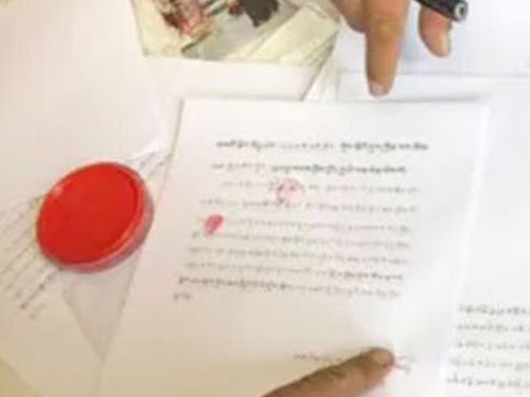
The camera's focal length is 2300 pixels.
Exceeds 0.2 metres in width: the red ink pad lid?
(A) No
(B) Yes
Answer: (A) No
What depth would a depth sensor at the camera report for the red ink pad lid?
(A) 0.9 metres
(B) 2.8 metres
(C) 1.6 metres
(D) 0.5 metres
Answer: (C) 1.6 metres
